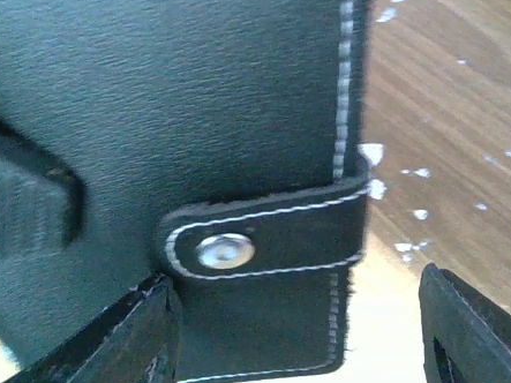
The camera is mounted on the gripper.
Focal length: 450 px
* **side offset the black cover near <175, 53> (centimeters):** left 1.8
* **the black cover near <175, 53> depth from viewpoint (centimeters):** 6.4
